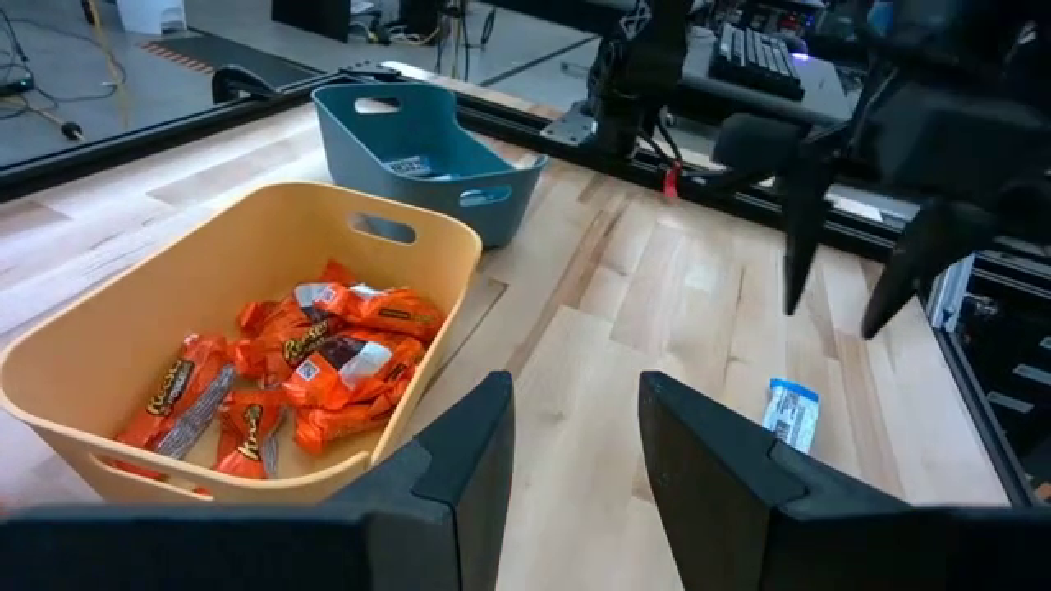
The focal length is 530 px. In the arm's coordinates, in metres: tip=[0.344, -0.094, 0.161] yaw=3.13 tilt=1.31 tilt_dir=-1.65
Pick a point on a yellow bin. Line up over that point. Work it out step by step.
Yellow bin: at (82, 370)
Where the gripper would land: below the image
Offset right in the image ≈ -0.178 m
Offset up in the image ≈ 0.086 m
Image right, in the arm's axes = (cos(yaw), sin(yaw)) = (cos(3.13), sin(3.13)) = (-1.000, 0.012)
Image up, in the arm's axes = (-sin(yaw), cos(yaw)) = (-0.012, -1.000)
Move = offset right · image right + offset up · image up = -0.178 · (-1.000, 0.012) + 0.086 · (-0.012, -1.000) = (0.177, -0.088) m
Target = tip + move = (0.344, -0.094) + (0.177, -0.088) = (0.521, -0.182) m
Length of the move = √(0.177² + (-0.088)²) = 0.198 m
Lined up already (within 0.02 m)? 0.198 ≥ 0.02, so no
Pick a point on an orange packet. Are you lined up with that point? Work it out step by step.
Orange packet: at (367, 358)
Where the gripper would land: below the image
Offset right in the image ≈ -0.069 m
Offset up in the image ≈ 0.129 m
Image right, in the arm's axes = (cos(yaw), sin(yaw)) = (cos(3.13), sin(3.13)) = (-1.000, 0.012)
Image up, in the arm's axes = (-sin(yaw), cos(yaw)) = (-0.012, -1.000)
Move = offset right · image right + offset up · image up = -0.069 · (-1.000, 0.012) + 0.129 · (-0.012, -1.000) = (0.067, -0.130) m
Target = tip + move = (0.344, -0.094) + (0.067, -0.130) = (0.411, -0.224) m
Length of the move = √(0.067² + (-0.130)²) = 0.146 m
Lined up (within 0.02 m)? 0.146 ≥ 0.02, so no
